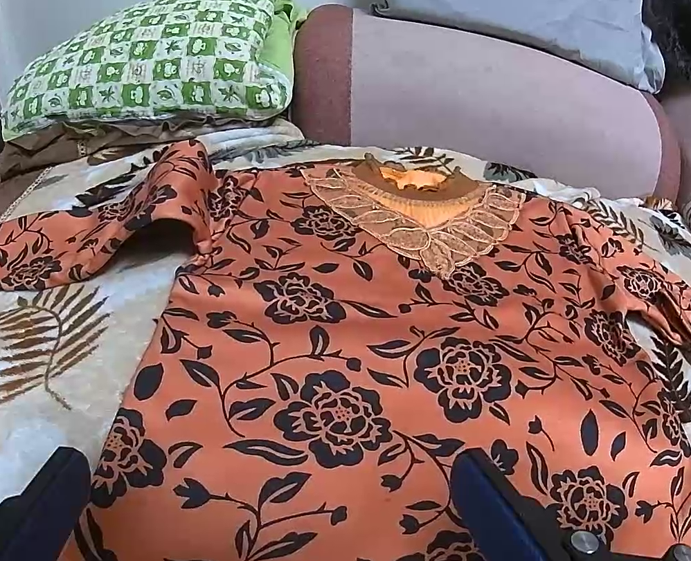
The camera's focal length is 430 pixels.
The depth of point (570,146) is 66 centimeters.
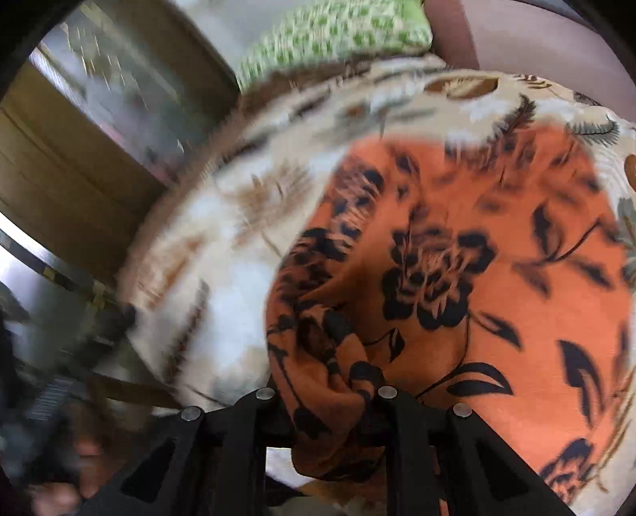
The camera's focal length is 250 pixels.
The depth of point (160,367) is 23 centimeters.
